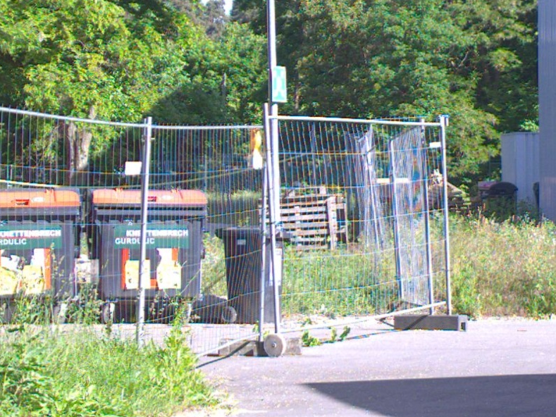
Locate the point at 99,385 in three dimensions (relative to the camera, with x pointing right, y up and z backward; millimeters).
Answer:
(-1083, -1071, -14682)

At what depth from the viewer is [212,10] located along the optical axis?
67236 mm

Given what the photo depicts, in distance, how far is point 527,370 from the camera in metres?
18.8

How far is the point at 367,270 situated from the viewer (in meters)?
29.2

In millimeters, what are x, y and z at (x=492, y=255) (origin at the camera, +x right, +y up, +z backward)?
(2453, -537, -27649)

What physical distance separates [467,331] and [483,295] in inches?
143

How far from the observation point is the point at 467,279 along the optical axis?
89.2 ft

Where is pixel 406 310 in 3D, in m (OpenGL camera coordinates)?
(1.42, -1.13, -26.85)

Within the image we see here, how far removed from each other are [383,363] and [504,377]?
176 cm

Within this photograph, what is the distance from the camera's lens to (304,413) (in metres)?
16.1

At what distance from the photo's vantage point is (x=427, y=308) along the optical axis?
26840 mm

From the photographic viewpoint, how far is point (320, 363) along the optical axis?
20.0 metres

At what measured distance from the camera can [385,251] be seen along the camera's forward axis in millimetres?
33230

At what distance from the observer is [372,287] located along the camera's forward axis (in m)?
27.6
